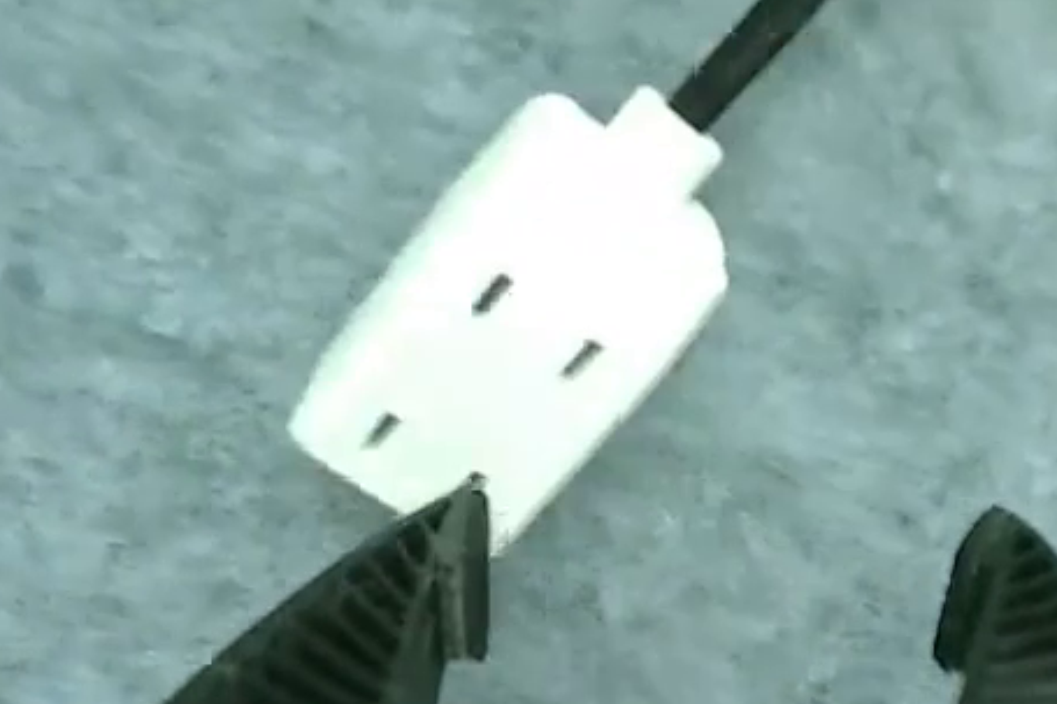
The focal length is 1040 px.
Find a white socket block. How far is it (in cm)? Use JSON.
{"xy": [526, 319], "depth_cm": 11.4}
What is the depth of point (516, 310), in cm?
11.4
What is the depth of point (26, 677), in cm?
15.6
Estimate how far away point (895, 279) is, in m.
0.134
